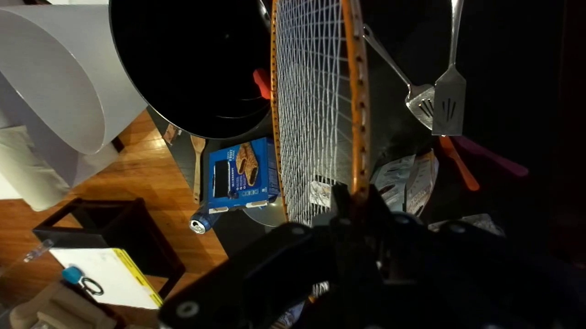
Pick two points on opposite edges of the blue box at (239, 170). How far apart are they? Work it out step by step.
Actual size ≈ 16.8 cm
Edges: (236, 145), (245, 207)
Apparent size = √((245 - 236)² + (207 - 145)²) = 63 px
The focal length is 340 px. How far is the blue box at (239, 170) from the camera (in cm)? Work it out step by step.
Distance from the camera = focal length × actual size / apparent size = 340 × 16.8 / 63 = 90.7 cm
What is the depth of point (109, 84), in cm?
55.6
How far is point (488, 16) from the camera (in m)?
0.570
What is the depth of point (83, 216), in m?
2.995
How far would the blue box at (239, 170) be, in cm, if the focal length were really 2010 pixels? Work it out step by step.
Distance from the camera = focal length × actual size / apparent size = 2010 × 16.8 / 63 = 536.0 cm
